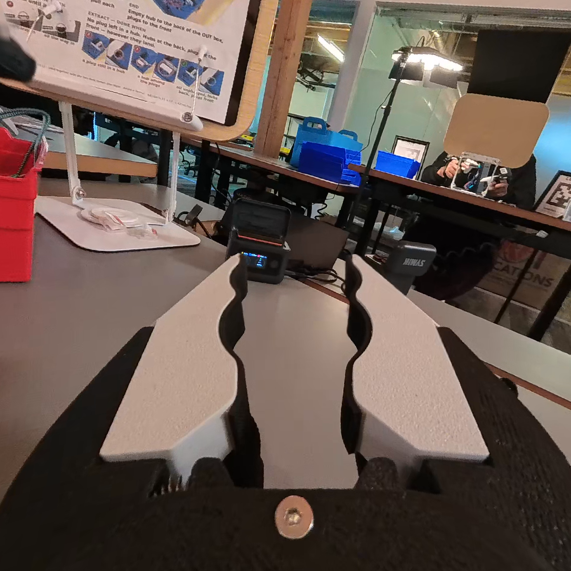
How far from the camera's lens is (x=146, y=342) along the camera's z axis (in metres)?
0.090

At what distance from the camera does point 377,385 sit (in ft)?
0.245

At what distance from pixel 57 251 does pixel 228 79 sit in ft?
0.964

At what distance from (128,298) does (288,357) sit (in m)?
0.160

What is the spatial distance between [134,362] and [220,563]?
5.1 centimetres

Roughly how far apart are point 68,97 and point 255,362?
1.342 ft

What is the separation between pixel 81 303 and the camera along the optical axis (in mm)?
293

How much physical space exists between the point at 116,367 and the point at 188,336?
18mm

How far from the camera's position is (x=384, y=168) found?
1.903m

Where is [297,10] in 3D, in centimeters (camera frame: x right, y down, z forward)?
(9.5, -207.8, 253.4)

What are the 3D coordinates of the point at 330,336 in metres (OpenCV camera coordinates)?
(0.047, 0.054, 0.340)

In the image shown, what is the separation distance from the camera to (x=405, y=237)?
2055 millimetres

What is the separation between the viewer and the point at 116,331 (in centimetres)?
26.9

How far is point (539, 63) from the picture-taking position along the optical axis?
1.124 metres

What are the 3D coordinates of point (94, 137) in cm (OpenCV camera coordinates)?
(-215.6, -166.7, 385.7)

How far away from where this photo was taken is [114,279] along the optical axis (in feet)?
1.135

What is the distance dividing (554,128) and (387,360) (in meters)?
3.960

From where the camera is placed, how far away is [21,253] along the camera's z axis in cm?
28.7
